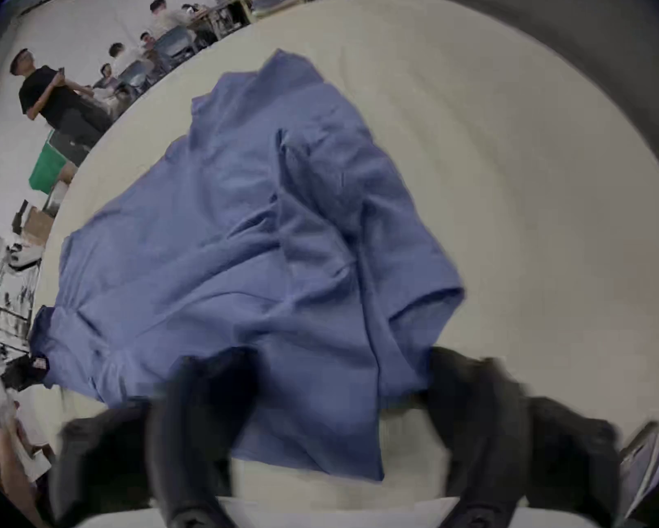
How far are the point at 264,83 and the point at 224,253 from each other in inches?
8.20

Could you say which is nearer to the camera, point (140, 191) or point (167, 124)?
point (140, 191)

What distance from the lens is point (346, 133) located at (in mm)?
163

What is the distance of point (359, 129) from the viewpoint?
16.4 cm

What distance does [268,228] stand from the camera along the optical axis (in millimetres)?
155

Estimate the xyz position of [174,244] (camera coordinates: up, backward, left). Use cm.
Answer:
(1.6, -17.9, 13.9)

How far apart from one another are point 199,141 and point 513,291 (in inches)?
12.66

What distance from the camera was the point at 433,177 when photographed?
0.450 ft

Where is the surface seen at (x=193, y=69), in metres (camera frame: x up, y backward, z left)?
(0.546, -0.429, 0.395)

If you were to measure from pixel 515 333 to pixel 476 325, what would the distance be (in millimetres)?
25

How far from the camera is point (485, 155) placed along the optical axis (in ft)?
0.435

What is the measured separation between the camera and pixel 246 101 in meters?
0.209

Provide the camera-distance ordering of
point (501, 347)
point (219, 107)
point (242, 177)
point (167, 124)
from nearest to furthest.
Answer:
point (501, 347)
point (242, 177)
point (219, 107)
point (167, 124)

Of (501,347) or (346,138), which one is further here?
(346,138)

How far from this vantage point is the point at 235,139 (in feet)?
0.661

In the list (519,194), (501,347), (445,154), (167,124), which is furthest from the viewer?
(167,124)

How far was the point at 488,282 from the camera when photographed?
0.109 meters

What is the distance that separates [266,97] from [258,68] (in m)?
0.151

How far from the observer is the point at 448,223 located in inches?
4.92

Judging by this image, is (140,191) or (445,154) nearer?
(445,154)

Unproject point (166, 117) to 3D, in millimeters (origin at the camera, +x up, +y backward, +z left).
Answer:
(268, -306, 308)

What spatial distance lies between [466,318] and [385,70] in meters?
0.260

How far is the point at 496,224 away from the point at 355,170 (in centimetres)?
9.9
